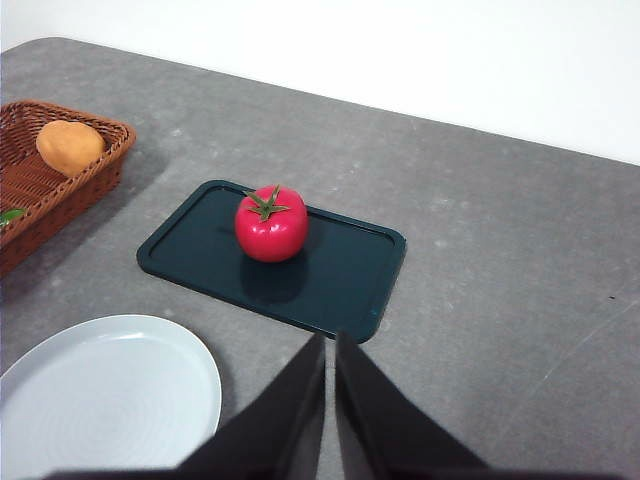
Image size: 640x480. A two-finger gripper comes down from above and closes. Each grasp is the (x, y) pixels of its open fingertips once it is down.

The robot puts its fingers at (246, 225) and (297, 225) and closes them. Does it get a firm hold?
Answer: No

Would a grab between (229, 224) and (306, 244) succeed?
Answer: Yes

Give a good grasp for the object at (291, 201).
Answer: [[228, 227], [314, 223]]

